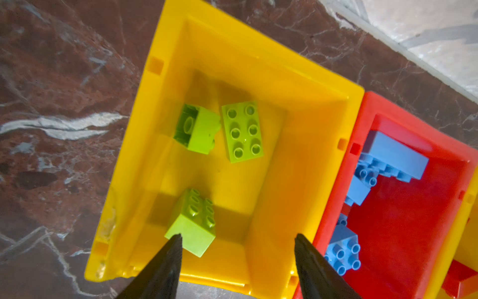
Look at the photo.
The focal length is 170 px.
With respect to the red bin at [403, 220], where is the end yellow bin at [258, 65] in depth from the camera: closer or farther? closer
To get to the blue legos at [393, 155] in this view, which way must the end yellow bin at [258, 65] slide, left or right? right
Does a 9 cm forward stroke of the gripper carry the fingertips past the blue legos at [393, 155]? Yes
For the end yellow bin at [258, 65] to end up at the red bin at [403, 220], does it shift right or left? right
